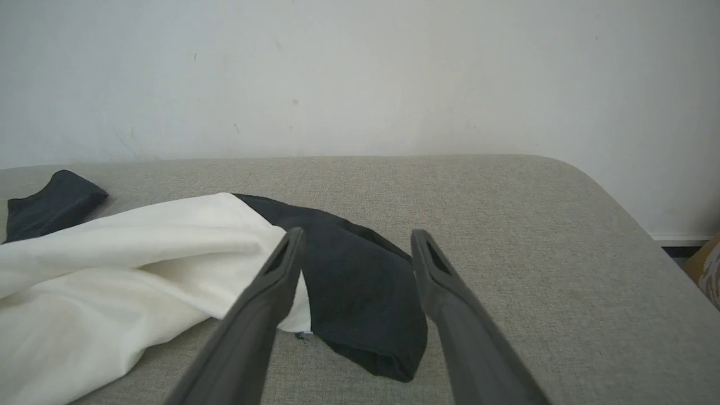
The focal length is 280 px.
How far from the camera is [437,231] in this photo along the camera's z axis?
26.9cm

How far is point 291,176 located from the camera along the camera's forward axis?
0.361 m

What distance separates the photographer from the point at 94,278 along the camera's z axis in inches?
7.42

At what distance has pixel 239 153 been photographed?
1.838 feet

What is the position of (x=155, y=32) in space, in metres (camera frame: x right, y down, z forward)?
(-0.317, -0.266, 0.423)

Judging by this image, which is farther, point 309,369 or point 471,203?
point 471,203

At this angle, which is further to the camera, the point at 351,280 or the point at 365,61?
the point at 365,61

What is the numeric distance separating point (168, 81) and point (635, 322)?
0.675m

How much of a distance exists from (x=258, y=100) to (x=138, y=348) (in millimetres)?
413

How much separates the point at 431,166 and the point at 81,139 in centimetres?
71.8

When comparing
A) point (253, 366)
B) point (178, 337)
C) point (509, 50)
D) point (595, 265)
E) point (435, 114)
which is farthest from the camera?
point (435, 114)

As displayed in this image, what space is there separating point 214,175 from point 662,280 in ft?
1.628

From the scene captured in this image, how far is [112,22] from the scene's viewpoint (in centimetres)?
41.6

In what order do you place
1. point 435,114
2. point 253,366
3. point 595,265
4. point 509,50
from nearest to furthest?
point 253,366, point 595,265, point 509,50, point 435,114

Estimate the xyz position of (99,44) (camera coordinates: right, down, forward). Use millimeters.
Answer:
(-426, -262, 438)

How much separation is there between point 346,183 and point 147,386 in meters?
0.254

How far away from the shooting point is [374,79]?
0.445 meters

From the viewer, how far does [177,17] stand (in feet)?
1.331

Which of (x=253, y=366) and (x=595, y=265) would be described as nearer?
(x=253, y=366)

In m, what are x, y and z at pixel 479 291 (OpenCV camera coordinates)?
(0.097, 0.071, 0.218)

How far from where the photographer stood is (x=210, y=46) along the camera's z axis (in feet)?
1.415

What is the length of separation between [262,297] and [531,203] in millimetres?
318

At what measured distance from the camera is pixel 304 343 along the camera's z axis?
0.625 feet
